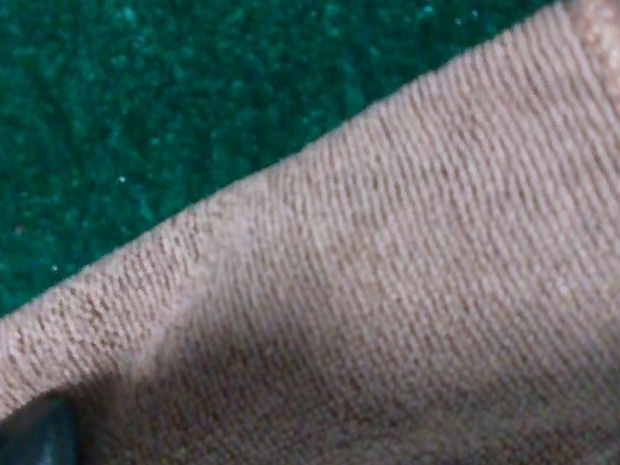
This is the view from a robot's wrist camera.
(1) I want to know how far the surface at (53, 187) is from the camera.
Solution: 0.129 m.
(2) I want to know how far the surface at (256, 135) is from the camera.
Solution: 0.121 m.
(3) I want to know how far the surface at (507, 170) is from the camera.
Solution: 0.088 m.
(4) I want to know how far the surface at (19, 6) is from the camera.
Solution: 0.121 m.
